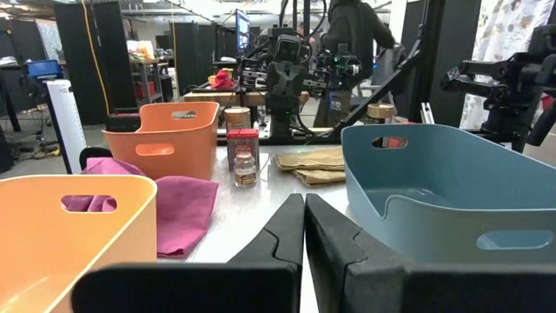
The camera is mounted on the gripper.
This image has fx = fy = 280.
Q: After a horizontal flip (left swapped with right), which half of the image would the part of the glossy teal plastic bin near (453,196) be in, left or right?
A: left
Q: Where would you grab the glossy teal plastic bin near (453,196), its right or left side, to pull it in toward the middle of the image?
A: left
